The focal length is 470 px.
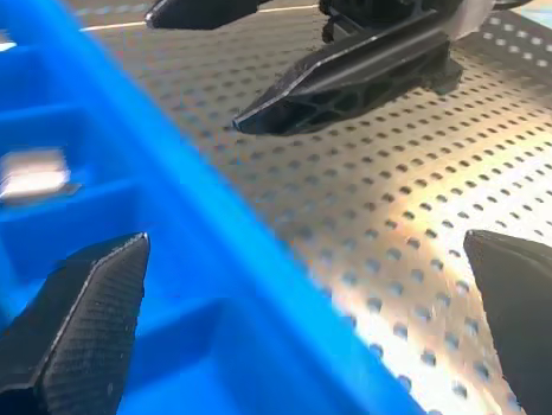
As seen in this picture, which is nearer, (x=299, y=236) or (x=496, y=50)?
(x=299, y=236)

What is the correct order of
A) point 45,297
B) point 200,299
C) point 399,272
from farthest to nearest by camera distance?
point 399,272 → point 200,299 → point 45,297

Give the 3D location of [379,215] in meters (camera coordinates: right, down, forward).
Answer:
(0.054, 0.004, 0.248)

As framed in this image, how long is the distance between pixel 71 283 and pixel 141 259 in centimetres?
2.6

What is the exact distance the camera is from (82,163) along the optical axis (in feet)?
0.685

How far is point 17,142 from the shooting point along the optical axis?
7.38 inches

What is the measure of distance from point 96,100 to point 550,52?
1.448 ft

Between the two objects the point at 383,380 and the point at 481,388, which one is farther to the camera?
the point at 481,388

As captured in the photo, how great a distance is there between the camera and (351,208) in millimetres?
247

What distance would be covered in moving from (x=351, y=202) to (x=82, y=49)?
0.498 feet

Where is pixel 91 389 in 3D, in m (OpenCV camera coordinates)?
(-0.029, 0.029, 0.071)

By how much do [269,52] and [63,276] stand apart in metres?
0.324

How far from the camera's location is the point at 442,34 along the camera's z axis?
155 mm

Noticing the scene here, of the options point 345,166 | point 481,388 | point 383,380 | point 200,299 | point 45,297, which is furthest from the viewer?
point 345,166

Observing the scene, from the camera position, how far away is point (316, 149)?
0.924 feet

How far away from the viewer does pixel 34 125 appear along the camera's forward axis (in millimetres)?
189

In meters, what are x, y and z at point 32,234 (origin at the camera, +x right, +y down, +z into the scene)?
(-0.083, 0.009, 0.154)

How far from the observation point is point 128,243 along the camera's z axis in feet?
0.303

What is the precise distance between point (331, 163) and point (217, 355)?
0.154 metres

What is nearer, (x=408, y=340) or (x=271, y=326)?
(x=271, y=326)

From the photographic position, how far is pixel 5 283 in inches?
5.28

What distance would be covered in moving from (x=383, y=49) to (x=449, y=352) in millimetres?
120

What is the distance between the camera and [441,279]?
21.9 cm
